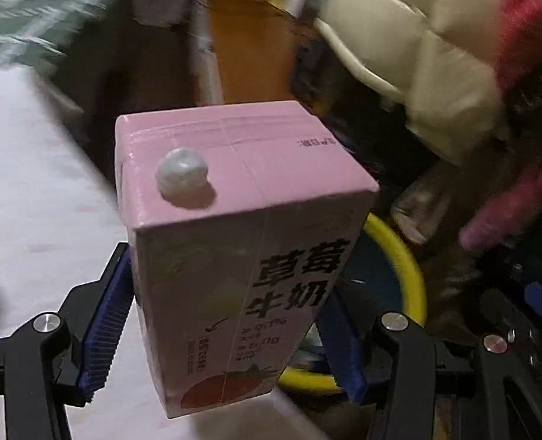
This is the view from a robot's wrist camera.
I'm trying to tell which is farther from the camera, point <24, 251> or point <248, 436>.
=> Point <24, 251>
Depth of point <175, 19> from the viewer? Roughly is fine.
=> Around 257 cm
From this vantage point, how far off is point <239, 304>? Roughly is fine.
=> Around 8 cm
How far is it from point <24, 251> over to point <105, 16>? Roughly is fine.
=> Around 144 cm
What's the depth to point <242, 124>? Roughly is fine.
=> Around 8 cm
Report the depth difference of point <105, 16> with respect to point <430, 174>. Roughly is fine.
=> Around 77 cm
distance from point <430, 174> to point <248, 436>? Roughly is fine.
=> Around 41 cm
